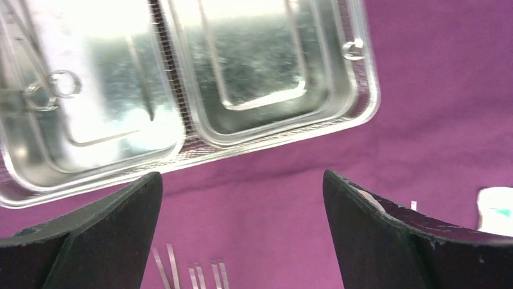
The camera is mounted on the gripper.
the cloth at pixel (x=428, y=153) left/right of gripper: right
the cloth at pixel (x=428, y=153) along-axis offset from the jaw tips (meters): 0.12
